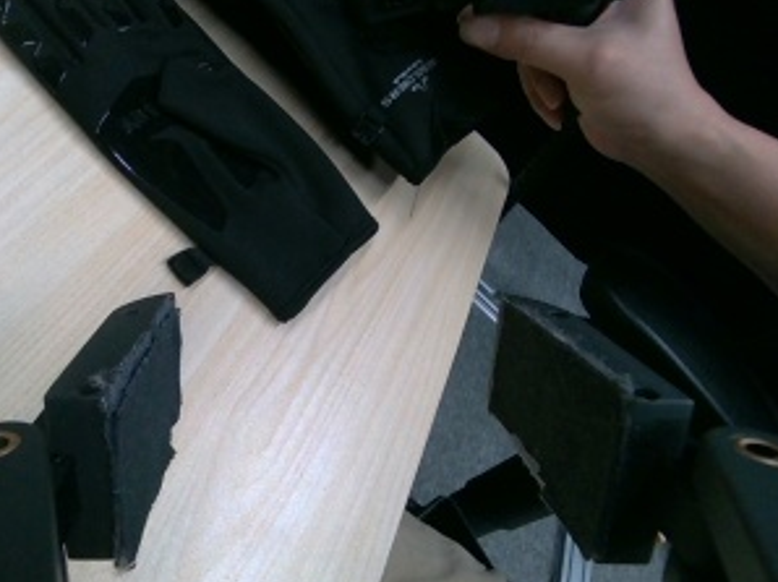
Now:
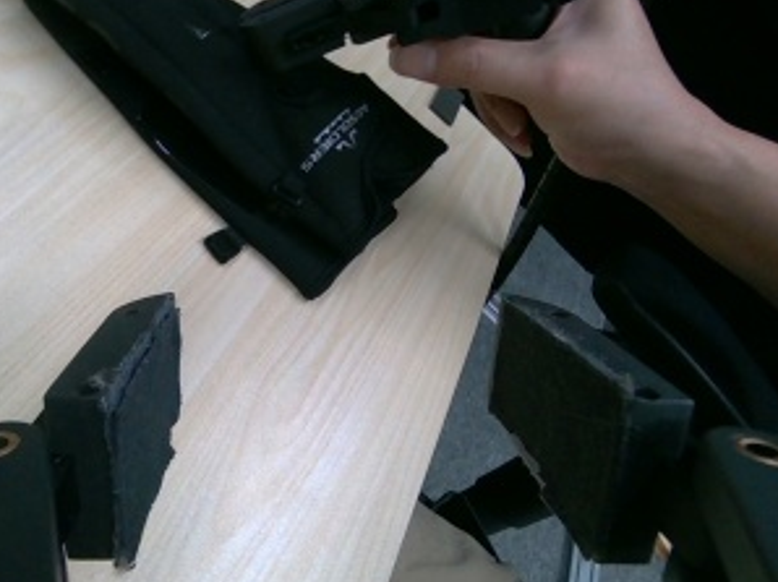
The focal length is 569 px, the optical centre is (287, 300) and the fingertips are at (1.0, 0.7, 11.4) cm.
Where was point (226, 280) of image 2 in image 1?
[192, 303]
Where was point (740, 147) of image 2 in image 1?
[738, 136]
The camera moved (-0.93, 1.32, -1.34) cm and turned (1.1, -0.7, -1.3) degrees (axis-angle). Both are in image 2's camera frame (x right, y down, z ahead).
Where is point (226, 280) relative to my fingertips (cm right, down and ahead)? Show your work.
Same point in image 1: (192, 303)
Lens distortion: small
Without the rotation = (192, 303) rotated by (-1.1, 0.7, 1.3) degrees = (199, 312)
Shift in y = 312 - 280 = 32 px
Pixels from centre = 312 - 300 = 12 px
Depth = (focal length * move down - pixels from centre * move ahead) / shift = (569 * 1.32 - 12 * (-1.34)) / 32 = (751.08 - (-16.08)) / 32 = 767.16 / 32 = 24.0 cm
Right of the camera = (x - centre x) * depth / focal length = (226 - 287) * 24.0 / 569 = -2.6 cm
Down from the camera = (y - centre y) * depth / focal length = (280 - 300) * 24.0 / 569 = -0.8 cm
From the fingertips = (right, down, depth) - fingertips = (-2.6, -0.8, 24.0) - (1.0, 0.7, 11.4) = (-3.6, -1.5, 12.6) cm
If I closed now, would that point be between the fingertips? no
